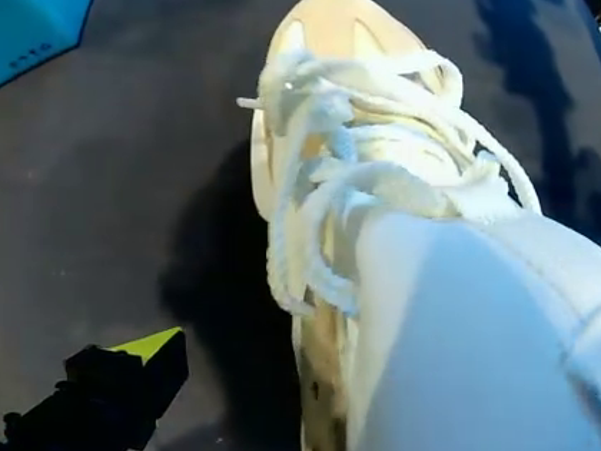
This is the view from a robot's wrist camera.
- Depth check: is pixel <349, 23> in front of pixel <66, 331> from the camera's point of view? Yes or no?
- Yes
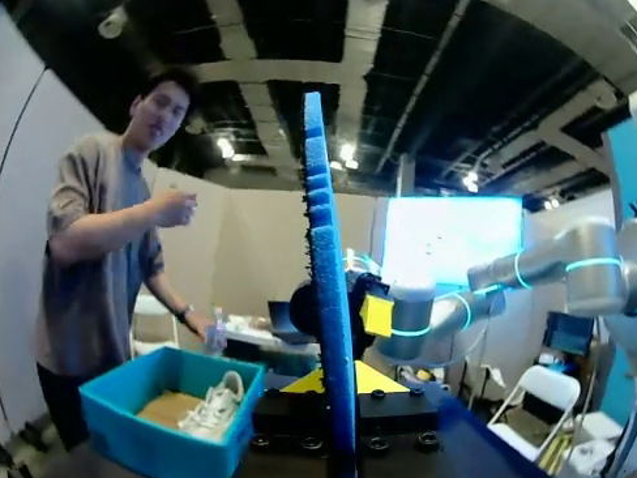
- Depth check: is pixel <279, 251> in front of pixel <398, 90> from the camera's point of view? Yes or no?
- Yes
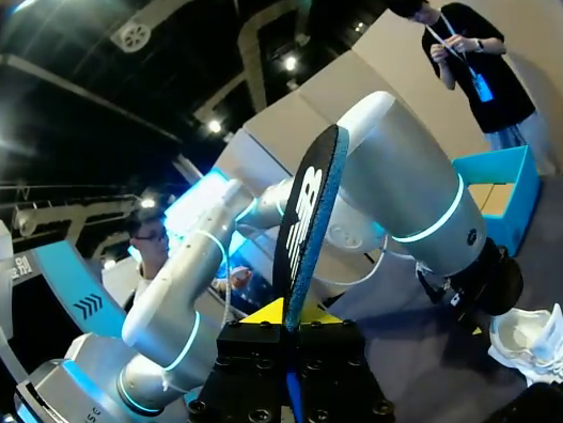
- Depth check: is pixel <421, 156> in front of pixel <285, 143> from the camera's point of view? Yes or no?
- Yes
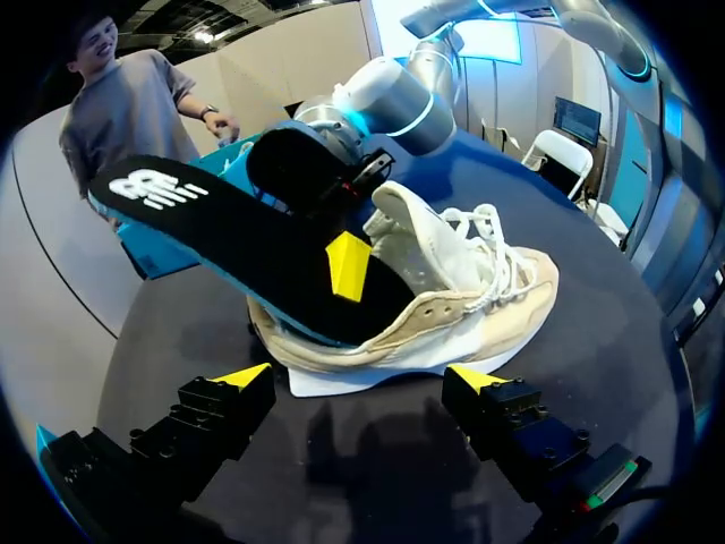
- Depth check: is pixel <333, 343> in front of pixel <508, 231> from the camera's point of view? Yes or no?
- Yes
